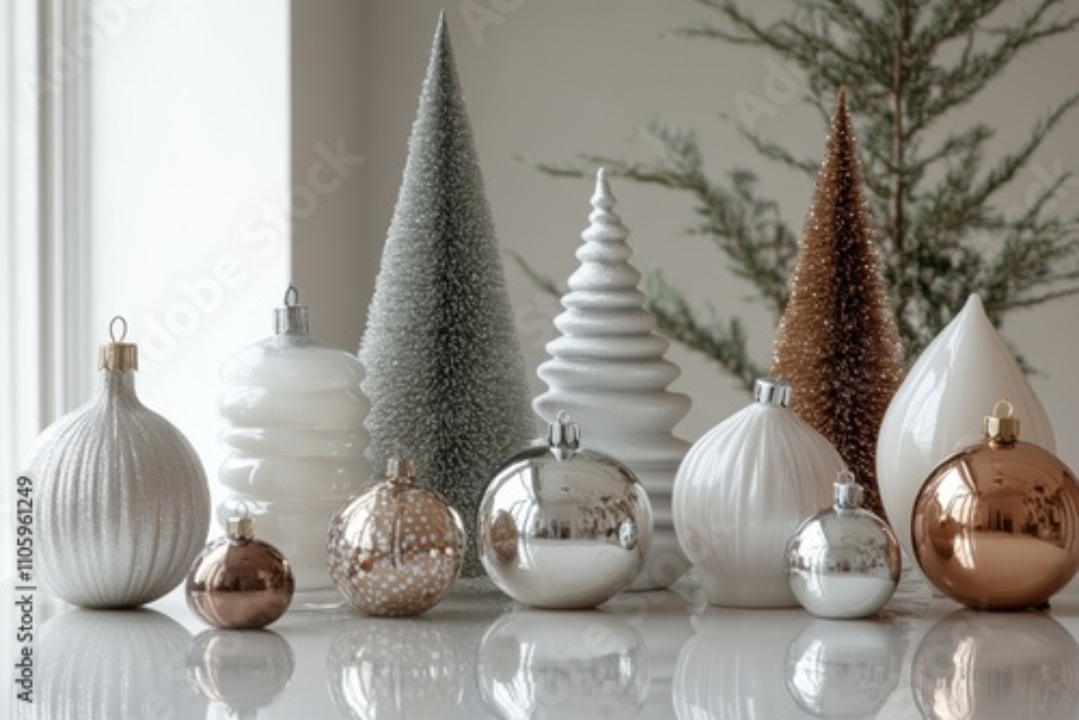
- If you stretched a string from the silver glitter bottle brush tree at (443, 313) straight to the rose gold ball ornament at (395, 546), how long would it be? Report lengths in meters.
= 0.165
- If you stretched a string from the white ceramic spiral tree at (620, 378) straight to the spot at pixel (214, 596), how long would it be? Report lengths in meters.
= 0.251
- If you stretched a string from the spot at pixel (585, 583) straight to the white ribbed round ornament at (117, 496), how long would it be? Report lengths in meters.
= 0.223
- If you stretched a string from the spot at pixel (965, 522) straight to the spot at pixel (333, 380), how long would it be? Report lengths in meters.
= 0.315
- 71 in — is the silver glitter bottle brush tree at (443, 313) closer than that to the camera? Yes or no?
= Yes.
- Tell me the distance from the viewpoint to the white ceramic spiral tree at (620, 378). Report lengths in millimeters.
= 1261
